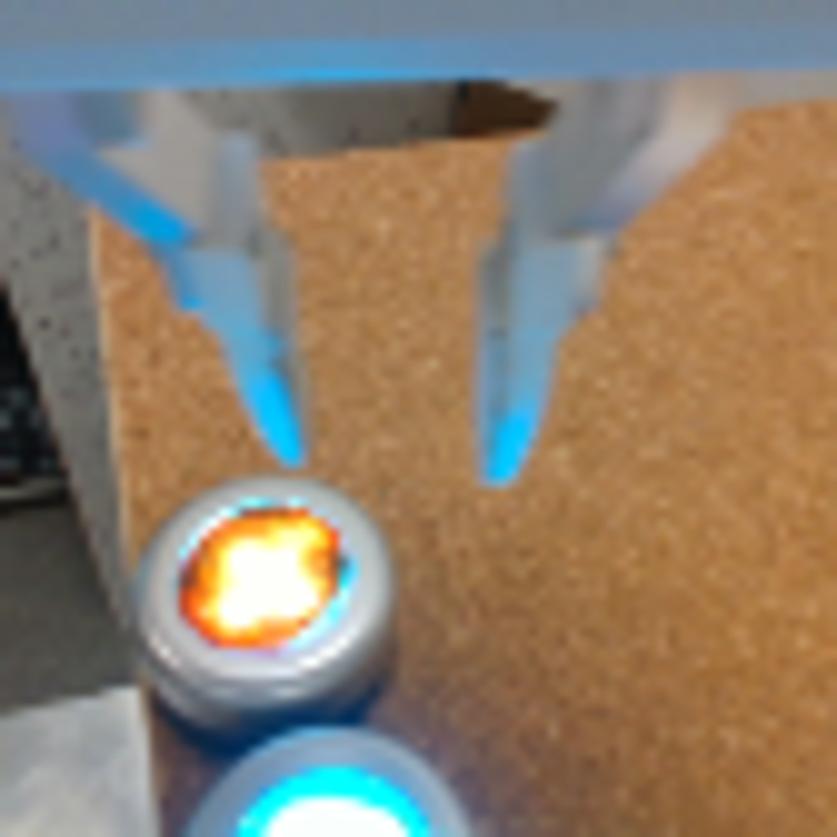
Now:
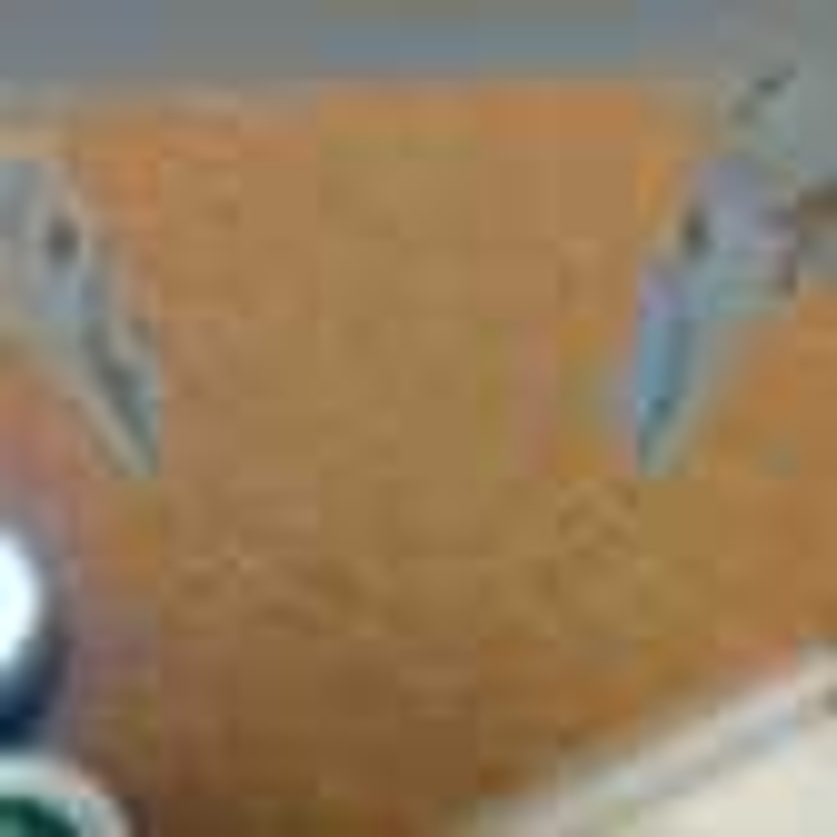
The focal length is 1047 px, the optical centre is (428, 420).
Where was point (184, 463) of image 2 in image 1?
[615, 698]
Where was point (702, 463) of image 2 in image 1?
out of view
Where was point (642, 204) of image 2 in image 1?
out of view
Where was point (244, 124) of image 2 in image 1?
[683, 278]
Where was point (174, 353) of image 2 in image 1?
[603, 550]
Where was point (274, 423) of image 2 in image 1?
[726, 661]
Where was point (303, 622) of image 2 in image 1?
out of view
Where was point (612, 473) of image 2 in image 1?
out of view
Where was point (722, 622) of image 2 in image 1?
out of view
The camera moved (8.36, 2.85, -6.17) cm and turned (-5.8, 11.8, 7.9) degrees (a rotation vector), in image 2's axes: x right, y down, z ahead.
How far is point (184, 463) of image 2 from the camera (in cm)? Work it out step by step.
Same point in image 1: (615, 698)
Lens distortion: small
With the camera's turn undone = (615, 698) rotated by (5.8, -11.8, -7.9) degrees = (424, 571)
Disparity in x = 424 - 184 = 240 px
Pixels from centre = 424 - 428 = -4 px
Depth = (focal length · move right - pixels from centre · move ahead) / disparity = (1047 · 8.36 - (-4) · (-6.17)) / 240 = (8752.92 - 24.68) / 240 = 8728.24 / 240 = 36.4 cm
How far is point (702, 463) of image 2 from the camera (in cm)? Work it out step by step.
Same point in image 1: out of view, so can't triangulate
Depth by eye ≈ 39.9 cm
